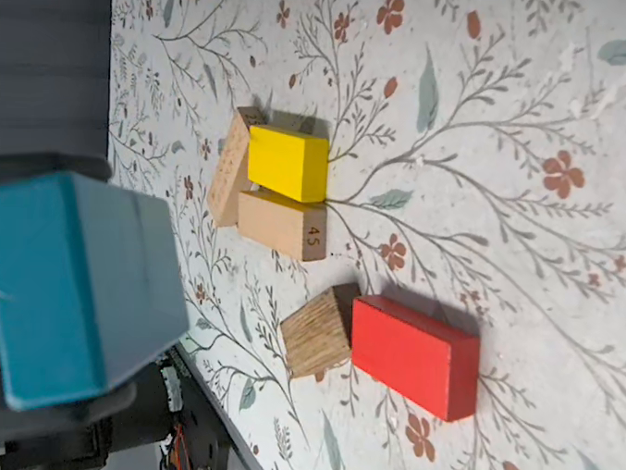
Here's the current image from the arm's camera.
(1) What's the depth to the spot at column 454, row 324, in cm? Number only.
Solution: 24.9
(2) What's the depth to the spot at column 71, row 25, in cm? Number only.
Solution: 66.8
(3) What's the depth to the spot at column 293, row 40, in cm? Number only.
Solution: 33.3
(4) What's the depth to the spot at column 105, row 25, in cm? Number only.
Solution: 68.7
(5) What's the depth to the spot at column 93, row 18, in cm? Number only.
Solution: 67.8
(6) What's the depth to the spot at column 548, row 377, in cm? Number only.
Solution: 21.4
